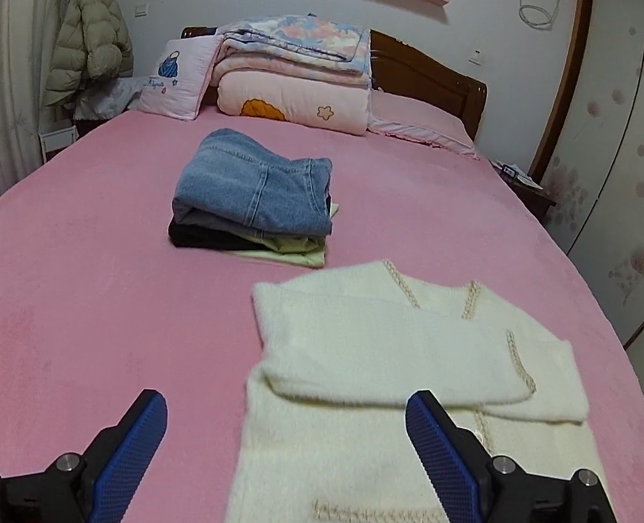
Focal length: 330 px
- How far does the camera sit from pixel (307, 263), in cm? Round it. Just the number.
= 55
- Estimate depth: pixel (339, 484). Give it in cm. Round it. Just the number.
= 25
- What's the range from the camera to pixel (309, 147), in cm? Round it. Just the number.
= 108
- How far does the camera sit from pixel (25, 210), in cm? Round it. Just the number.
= 53
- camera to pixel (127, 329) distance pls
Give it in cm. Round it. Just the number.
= 37
